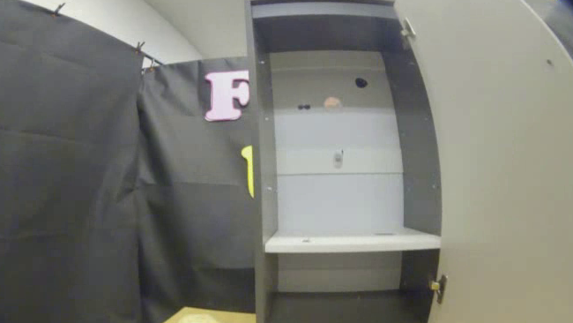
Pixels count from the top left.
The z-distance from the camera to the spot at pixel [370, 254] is 28.8 in.
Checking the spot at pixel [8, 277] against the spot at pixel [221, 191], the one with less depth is the spot at pixel [8, 277].
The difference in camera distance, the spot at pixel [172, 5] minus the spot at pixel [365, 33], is 53.4 in.
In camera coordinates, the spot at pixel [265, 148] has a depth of 22.8 in.
